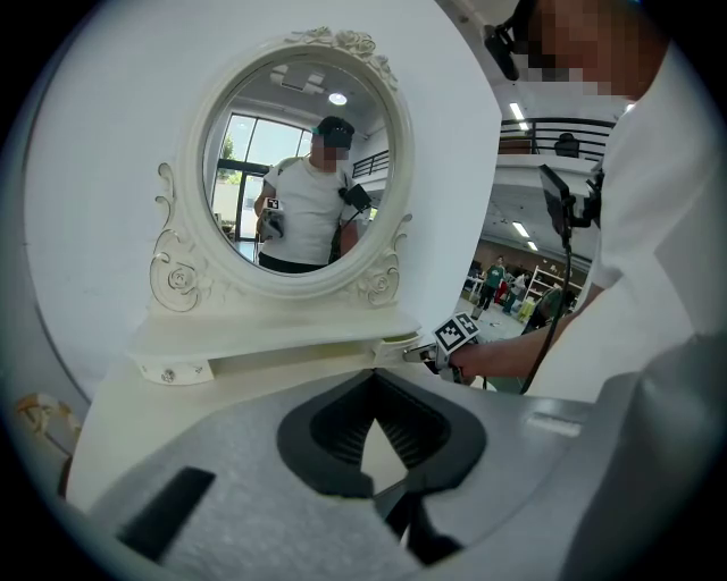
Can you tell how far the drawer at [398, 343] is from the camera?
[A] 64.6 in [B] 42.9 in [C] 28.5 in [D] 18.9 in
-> D
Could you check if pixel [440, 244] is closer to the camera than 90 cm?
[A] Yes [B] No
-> A
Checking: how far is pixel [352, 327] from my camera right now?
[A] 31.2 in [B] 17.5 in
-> B
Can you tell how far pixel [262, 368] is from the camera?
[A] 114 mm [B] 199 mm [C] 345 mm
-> C
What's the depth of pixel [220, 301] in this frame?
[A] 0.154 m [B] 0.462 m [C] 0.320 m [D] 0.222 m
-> C
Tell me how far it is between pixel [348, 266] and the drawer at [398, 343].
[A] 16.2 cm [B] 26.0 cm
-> B
